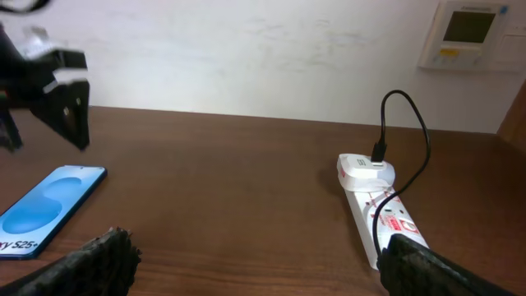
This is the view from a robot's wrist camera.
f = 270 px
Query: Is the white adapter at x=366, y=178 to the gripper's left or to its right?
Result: right
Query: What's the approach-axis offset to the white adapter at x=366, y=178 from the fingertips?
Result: 22.8 centimetres
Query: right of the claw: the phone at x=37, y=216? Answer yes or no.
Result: no
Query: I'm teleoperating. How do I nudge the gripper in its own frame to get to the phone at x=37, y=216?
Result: 26.0 centimetres left; 13.0 centimetres down; 17.1 centimetres forward
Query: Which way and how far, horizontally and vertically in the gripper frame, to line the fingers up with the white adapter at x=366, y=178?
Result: 13.6 centimetres right; 11.0 centimetres down
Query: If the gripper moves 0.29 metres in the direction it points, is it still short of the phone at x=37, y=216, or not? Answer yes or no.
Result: no
